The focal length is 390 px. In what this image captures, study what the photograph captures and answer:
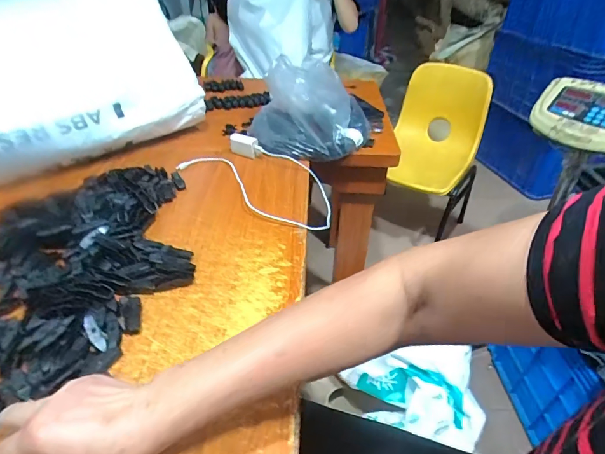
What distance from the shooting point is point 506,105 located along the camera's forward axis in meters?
1.77

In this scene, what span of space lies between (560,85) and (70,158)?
1.23m

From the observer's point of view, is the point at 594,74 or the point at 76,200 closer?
the point at 76,200

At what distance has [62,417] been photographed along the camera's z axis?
28.6 centimetres

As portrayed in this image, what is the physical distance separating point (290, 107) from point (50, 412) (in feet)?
2.23

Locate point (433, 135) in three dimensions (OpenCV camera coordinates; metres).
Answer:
(0.531, -0.369, 1.568)

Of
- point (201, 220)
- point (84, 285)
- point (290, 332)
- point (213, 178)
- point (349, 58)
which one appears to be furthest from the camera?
point (349, 58)

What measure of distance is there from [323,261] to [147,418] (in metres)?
1.25

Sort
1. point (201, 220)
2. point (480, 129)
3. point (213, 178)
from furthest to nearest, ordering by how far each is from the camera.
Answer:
point (480, 129) > point (213, 178) > point (201, 220)

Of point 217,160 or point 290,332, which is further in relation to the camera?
point 217,160

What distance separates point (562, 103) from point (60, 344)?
4.062 ft

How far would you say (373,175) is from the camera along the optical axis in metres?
0.87

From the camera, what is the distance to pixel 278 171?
0.75 m

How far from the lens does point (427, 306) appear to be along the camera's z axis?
0.30m

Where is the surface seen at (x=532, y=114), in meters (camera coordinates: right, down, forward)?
(0.639, -0.313, 1.075)

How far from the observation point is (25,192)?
0.70 metres

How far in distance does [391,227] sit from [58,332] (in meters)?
1.32

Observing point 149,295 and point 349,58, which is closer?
point 149,295

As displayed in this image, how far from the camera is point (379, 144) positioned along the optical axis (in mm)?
888

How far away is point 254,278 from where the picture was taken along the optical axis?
53.8 cm

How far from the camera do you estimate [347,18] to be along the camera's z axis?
5.352 ft

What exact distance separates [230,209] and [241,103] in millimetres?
472

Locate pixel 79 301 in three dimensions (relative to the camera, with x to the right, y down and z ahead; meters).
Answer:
(-0.272, 0.091, 0.473)
